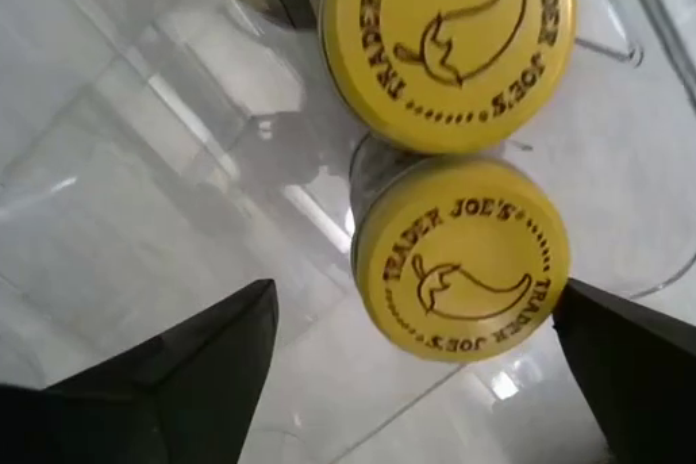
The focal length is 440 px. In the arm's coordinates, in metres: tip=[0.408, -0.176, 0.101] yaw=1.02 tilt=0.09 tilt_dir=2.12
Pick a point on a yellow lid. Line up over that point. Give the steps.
Yellow lid: pixel (449, 45)
Spot straight below the gripper: (417, 295)
Offset right in the image ~ 0.004 m
Offset up in the image ~ 0.057 m
Image right, in the arm's axes = (cos(yaw), sin(yaw)) = (cos(1.02), sin(1.02)) = (0.523, 0.852)
Image up, in the arm's axes = (-sin(yaw), cos(yaw)) = (-0.852, 0.523)
Move = offset right * image right + offset up * image up = 0.004 * (0.523, 0.852) + 0.057 * (-0.852, 0.523) = (-0.046, 0.033) m
Target = tip + move = (0.408, -0.176) + (-0.046, 0.033) = (0.362, -0.143) m
Length of the move = sqrt((-0.046)**2 + 0.033**2) = 0.057 m
Lined up already (within 0.02 m)? 0.057 >= 0.02, so no
